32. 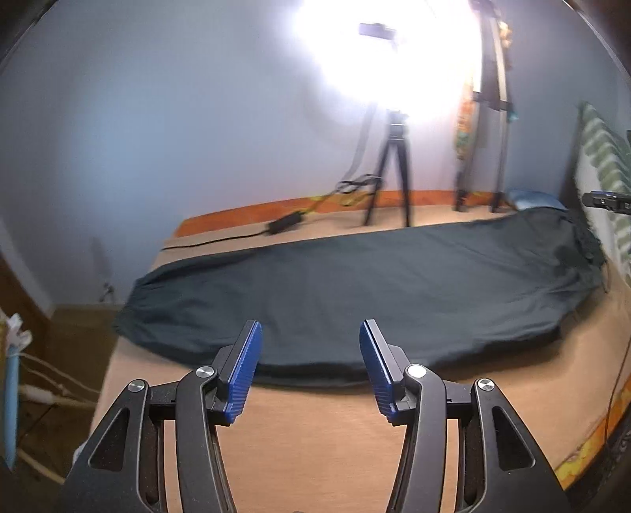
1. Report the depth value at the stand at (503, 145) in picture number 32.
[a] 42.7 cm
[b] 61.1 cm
a
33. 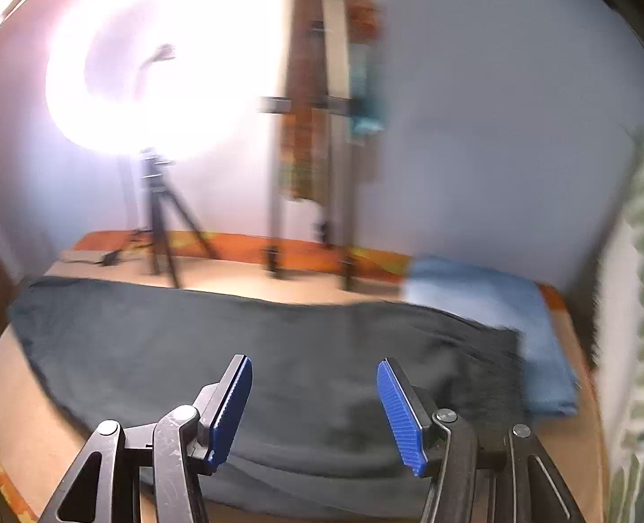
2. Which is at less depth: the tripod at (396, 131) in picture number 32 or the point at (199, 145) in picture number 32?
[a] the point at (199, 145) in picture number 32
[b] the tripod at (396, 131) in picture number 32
b
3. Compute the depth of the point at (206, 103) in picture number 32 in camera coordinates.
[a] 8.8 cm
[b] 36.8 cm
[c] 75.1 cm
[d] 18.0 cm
b
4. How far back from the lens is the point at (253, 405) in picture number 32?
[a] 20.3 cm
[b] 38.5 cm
a
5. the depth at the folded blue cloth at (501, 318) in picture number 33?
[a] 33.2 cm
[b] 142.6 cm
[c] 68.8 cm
a
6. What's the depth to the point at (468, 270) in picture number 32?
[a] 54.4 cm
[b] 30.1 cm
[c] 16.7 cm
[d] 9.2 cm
b
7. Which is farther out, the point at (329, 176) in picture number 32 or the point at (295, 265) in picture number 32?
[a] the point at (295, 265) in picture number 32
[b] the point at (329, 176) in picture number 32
b
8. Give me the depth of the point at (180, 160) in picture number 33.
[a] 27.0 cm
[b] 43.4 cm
b
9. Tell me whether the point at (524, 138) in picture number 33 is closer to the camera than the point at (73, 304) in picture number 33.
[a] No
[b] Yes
b
